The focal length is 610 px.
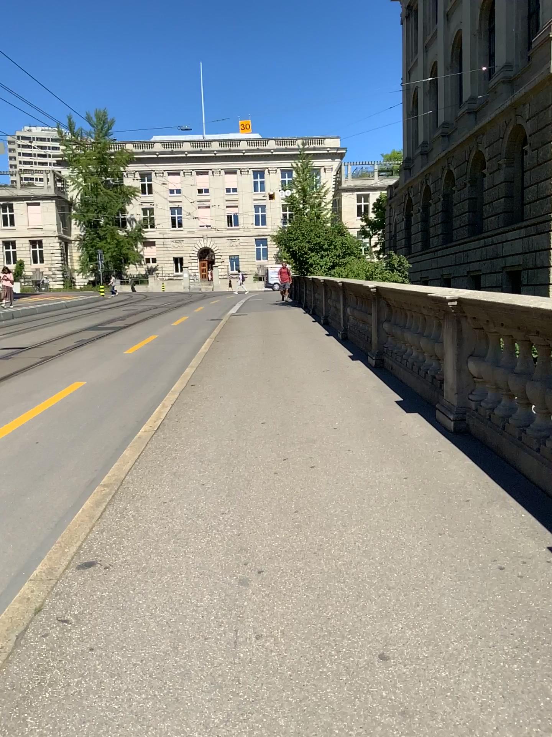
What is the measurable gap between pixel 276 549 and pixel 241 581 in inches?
13.0

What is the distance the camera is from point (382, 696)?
1941mm

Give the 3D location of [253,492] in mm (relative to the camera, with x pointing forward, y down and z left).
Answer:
(3627, 744, 143)

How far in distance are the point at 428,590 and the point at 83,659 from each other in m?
1.37

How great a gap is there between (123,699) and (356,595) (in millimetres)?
988

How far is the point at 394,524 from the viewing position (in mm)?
3150

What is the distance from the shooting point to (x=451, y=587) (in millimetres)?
2527

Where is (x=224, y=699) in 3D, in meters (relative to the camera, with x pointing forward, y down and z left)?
(1.98, 1.07, 0.17)

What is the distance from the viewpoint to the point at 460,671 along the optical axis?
2031 millimetres

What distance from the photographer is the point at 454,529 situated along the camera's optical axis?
3.04 m

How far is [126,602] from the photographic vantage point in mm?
2592

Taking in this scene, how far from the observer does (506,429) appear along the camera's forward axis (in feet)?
13.0

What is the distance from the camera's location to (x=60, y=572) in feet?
9.42

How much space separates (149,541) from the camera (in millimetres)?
3107

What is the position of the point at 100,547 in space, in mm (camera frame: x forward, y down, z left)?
(3068, 902, 883)
